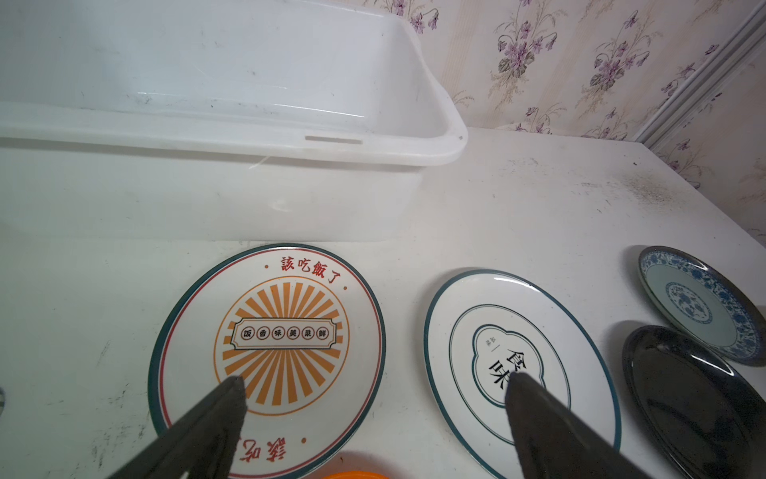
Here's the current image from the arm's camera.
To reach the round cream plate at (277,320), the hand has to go left.
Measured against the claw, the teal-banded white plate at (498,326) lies right.
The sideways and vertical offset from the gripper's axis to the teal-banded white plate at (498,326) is 5.1 inches right and 4.5 inches down.
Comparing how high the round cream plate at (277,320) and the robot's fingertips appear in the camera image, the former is higher.
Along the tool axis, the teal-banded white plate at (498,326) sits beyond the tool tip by 5.8 inches.
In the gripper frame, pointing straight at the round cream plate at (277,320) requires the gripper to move down.
